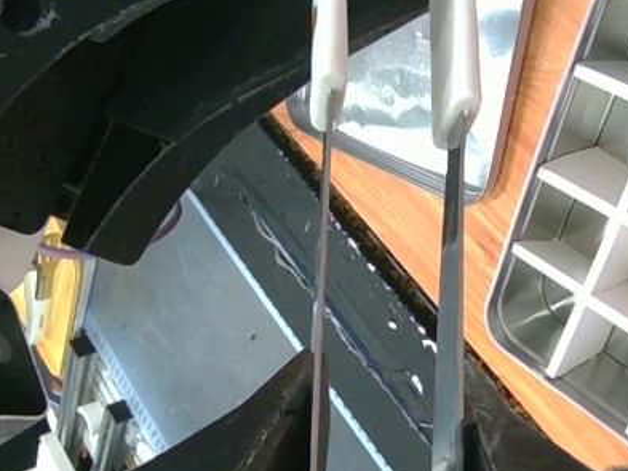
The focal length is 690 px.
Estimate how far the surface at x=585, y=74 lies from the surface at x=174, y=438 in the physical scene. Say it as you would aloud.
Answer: sixty-eight centimetres
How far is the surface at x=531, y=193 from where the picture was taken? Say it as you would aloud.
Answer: thirty centimetres
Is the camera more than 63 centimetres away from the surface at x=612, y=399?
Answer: no
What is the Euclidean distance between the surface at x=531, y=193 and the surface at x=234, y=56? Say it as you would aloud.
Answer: seventeen centimetres
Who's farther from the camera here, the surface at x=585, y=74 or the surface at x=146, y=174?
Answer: the surface at x=585, y=74
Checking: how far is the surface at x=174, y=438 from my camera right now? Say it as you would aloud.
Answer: eighty-one centimetres
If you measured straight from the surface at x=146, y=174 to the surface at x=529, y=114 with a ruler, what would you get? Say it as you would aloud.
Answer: twenty-three centimetres
